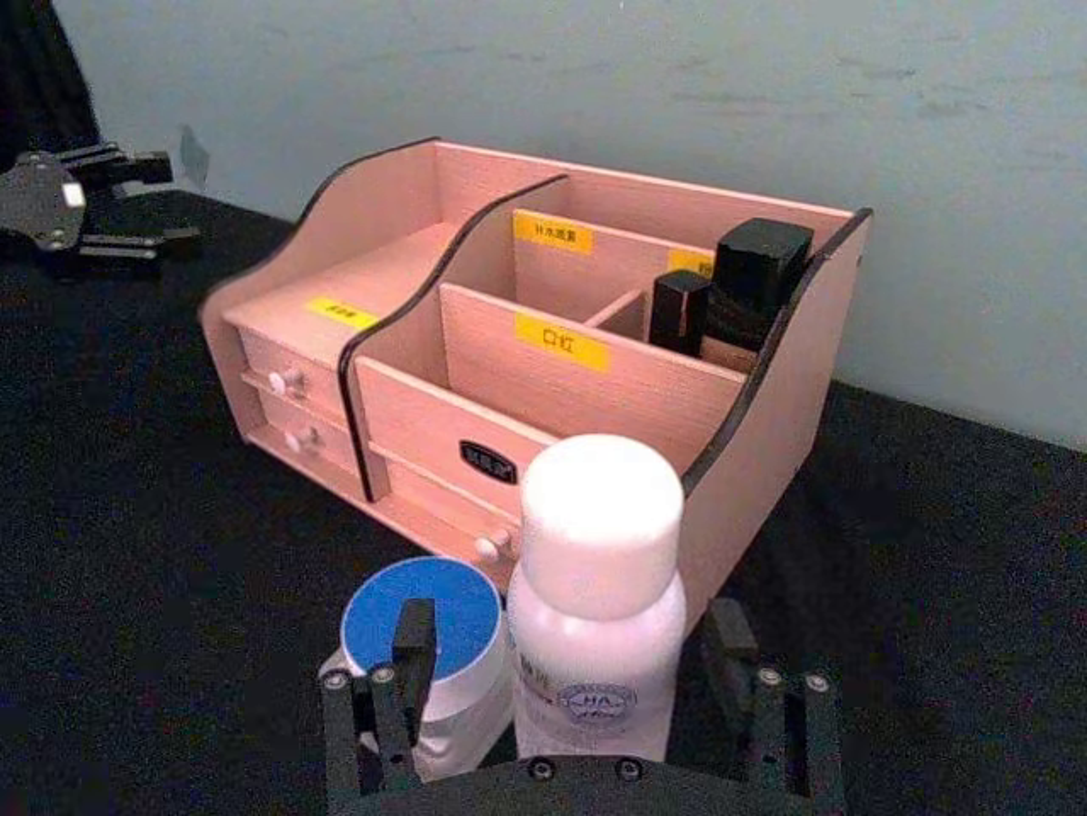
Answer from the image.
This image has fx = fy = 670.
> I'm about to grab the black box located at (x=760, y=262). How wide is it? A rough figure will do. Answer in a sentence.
To fit around the black box located at (x=760, y=262), the fingers should spread 3cm.
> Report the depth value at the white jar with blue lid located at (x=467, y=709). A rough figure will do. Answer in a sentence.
The z-distance from the camera to the white jar with blue lid located at (x=467, y=709) is 21cm.
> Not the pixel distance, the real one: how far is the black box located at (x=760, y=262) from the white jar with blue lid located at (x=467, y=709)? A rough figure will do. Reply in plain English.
Straight-line distance, the black box located at (x=760, y=262) to the white jar with blue lid located at (x=467, y=709): 18cm.
